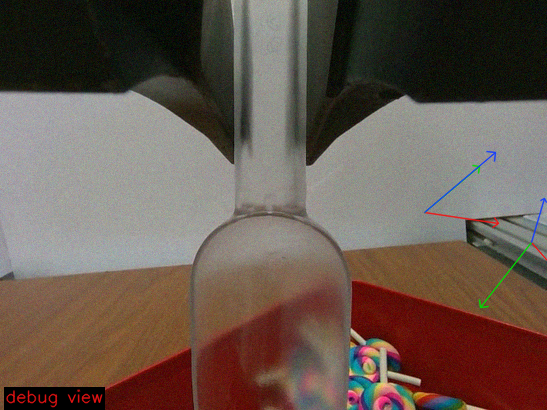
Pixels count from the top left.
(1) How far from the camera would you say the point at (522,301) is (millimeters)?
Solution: 266
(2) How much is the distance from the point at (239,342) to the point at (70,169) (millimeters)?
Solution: 538
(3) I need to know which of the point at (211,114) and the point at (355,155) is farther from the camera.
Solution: point at (355,155)
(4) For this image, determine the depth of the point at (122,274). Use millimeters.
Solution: 456
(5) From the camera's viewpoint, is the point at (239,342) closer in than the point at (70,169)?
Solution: Yes
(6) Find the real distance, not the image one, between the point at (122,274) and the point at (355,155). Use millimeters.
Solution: 363
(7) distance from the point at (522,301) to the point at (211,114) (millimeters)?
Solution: 301
